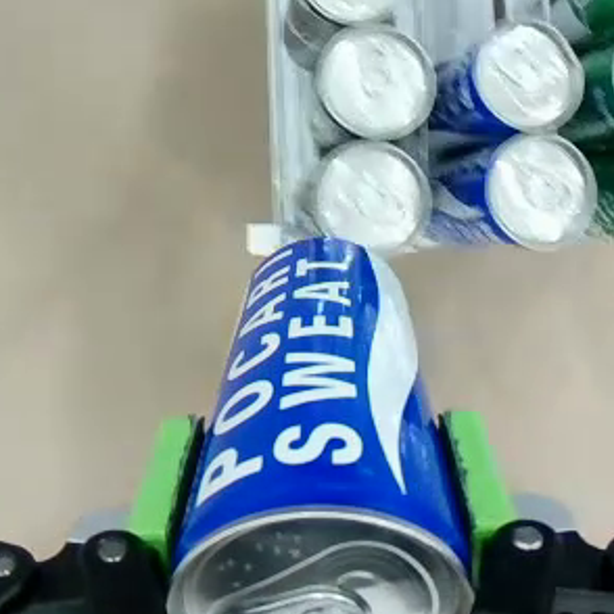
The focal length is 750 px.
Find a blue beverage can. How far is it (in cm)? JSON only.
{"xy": [523, 191], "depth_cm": 32.2}
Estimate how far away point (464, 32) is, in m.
0.46
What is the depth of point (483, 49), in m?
0.32
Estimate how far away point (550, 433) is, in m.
0.47
